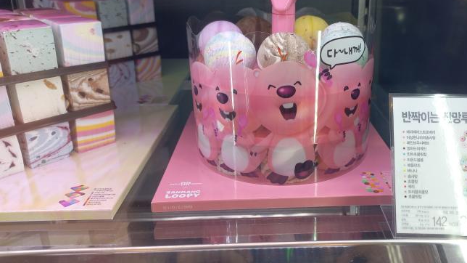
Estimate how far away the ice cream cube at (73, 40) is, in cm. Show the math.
Endpoints: (43, 21), (100, 22)
True size ≈ 5.9 cm
Size in the image = √((100 - 43)² + (22 - 21)²) = 57 px
Focal length ≈ 420 px
Distance from the camera = focal length · true size / size in the image = 420 · 5.9 / 57 = 43.5 cm
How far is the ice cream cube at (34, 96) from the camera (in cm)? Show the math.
Endpoints: (11, 105), (64, 93)
True size ≈ 5.4 cm
Size in the image = √((64 - 11)² + (105 - 93)²) = 54 px
Distance from the camera = focal length · true size / size in the image = 420 · 5.4 / 54 = 42.0 cm
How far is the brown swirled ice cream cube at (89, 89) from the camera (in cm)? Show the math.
Endpoints: (65, 93), (109, 85)
True size ≈ 4.9 cm
Size in the image = √((109 - 65)² + (93 - 85)²) = 45 px
Distance from the camera = focal length · true size / size in the image = 420 · 4.9 / 45 = 45.7 cm
